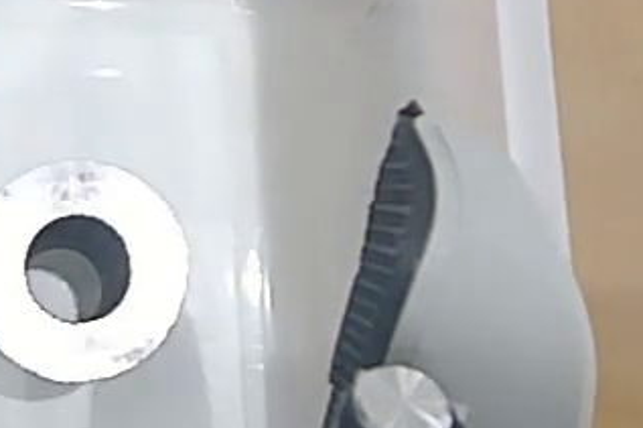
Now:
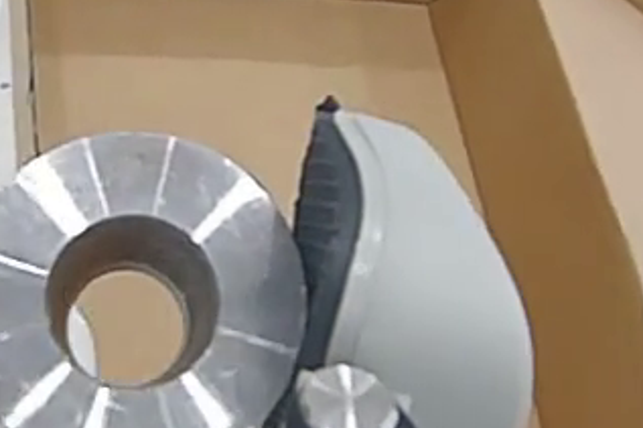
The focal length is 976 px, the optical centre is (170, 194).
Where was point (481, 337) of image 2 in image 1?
moved
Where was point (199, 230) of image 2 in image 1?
moved
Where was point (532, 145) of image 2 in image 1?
out of view
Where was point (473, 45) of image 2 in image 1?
out of view
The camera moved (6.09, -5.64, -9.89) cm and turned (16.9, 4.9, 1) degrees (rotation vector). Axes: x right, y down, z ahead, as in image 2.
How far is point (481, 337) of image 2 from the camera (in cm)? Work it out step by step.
Match in image 1: it moved, so can't triangulate
Depth ~ 9.9 cm
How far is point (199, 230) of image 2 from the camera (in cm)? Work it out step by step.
Match in image 1: it moved, so can't triangulate
Depth ~ 11.6 cm
